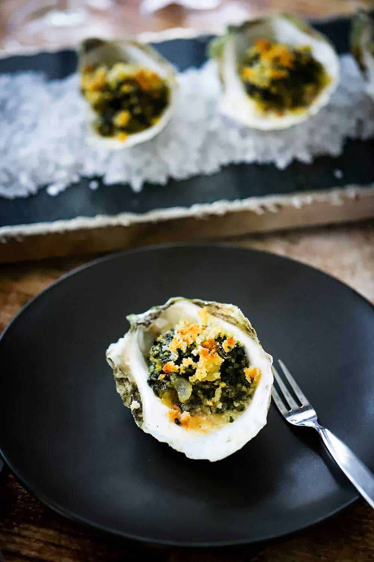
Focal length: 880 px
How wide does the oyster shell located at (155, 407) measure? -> Around 68 millimeters
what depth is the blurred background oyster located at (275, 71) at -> Around 586 millimeters
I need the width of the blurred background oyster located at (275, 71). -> Around 77 millimeters
